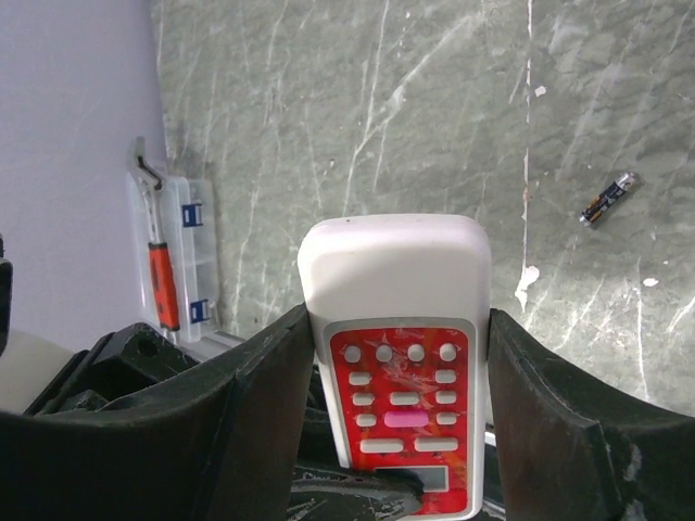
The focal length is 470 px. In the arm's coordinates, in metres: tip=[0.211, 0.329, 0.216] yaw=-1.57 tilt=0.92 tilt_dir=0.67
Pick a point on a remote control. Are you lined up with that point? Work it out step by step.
Remote control: at (392, 268)
Spot straight below the gripper: (400, 317)
Gap right in the image ≈ 0.009 m
Gap up in the image ≈ 0.020 m
Image right, in the arm's axes = (cos(yaw), sin(yaw)) = (cos(-1.57), sin(-1.57)) = (0.001, -1.000)
Image up, in the arm's axes = (-sin(yaw), cos(yaw)) = (1.000, 0.001)
Move = gap right * image right + gap up * image up = 0.009 * (0.001, -1.000) + 0.020 * (1.000, 0.001) = (0.020, -0.009) m
Goal = tip + move = (0.211, 0.329) + (0.020, -0.009) = (0.231, 0.320) m
Distance to move = sqrt(0.020^2 + (-0.009)^2) = 0.022 m
Lined up (within 0.02 m)? 0.022 >= 0.02, so no
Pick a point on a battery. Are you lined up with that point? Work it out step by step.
Battery: at (619, 187)
Spot straight below the gripper: (400, 317)
Gap right in the image ≈ 0.007 m
Gap up in the image ≈ 0.034 m
Image right, in the arm's axes = (cos(yaw), sin(yaw)) = (cos(-1.57), sin(-1.57)) = (0.001, -1.000)
Image up, in the arm's axes = (-sin(yaw), cos(yaw)) = (1.000, 0.001)
Move = gap right * image right + gap up * image up = 0.007 * (0.001, -1.000) + 0.034 * (1.000, 0.001) = (0.034, -0.007) m
Goal = tip + move = (0.211, 0.329) + (0.034, -0.007) = (0.245, 0.322) m
Distance to move = sqrt(0.034^2 + (-0.007)^2) = 0.035 m
Lined up (within 0.02 m)? 0.035 >= 0.02, so no
